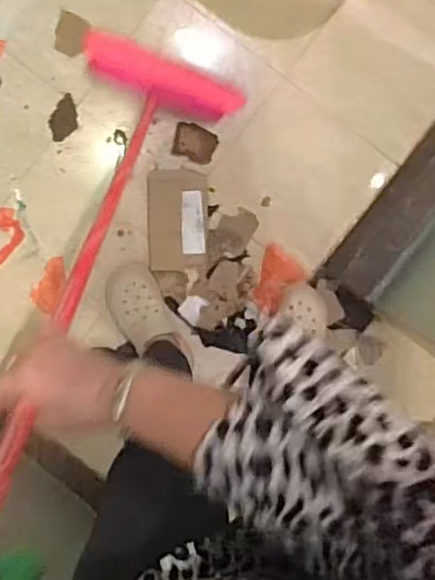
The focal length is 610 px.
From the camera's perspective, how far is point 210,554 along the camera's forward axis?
1.789ft

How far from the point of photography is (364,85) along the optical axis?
4.079 ft

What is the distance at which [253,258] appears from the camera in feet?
4.25

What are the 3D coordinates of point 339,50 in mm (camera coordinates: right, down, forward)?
(244, -486, 1218)

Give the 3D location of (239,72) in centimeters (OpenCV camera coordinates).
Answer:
(4.5, -44.6, 121.4)

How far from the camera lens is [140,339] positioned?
123.5 centimetres

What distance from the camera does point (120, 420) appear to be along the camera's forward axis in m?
0.48

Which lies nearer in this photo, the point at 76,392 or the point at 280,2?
the point at 76,392

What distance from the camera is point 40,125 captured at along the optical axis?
1.18 m

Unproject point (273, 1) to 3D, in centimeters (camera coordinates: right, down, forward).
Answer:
(11.3, -57.7, 117.3)

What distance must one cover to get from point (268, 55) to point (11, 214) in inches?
24.32

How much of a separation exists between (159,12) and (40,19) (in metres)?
0.24

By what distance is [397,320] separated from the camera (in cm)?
126.6

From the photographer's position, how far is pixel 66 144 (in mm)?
1198

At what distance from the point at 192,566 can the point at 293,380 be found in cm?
24.7

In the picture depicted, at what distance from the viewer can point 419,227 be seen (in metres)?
1.22

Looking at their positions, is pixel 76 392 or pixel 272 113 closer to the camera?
pixel 76 392

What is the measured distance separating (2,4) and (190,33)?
38.7cm

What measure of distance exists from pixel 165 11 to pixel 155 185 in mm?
353

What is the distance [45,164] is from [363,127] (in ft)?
2.15
